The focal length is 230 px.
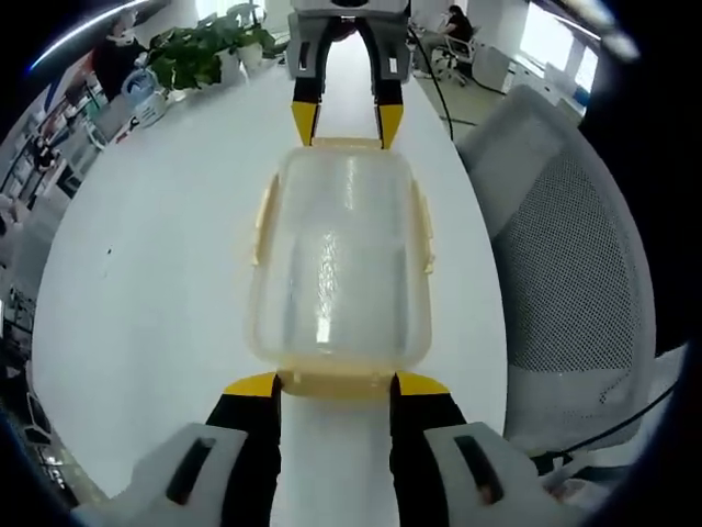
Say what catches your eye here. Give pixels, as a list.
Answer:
- clear container (338, 258)
- mesh chair (570, 264)

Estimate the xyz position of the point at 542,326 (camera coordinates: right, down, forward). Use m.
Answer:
(0.218, 0.067, 0.184)

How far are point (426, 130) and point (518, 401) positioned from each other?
16.88 inches

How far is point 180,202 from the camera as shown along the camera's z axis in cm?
28.7

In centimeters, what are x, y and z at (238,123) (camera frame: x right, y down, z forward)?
(-21.9, -28.9, 37.0)

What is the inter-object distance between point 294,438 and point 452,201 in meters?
0.322

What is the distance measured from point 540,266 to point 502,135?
0.194 metres

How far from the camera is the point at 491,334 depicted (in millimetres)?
202

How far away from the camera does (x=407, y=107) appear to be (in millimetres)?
378

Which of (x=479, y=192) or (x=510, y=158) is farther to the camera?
(x=479, y=192)

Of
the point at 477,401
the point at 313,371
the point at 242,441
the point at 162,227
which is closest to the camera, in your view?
the point at 242,441

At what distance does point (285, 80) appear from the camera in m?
0.458

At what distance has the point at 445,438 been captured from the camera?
0.174ft

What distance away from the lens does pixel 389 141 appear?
180mm

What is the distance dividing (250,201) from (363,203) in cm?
15.5

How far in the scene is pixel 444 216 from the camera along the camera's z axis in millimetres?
262

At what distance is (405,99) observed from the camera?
15.53 inches

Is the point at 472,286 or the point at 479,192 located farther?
the point at 479,192
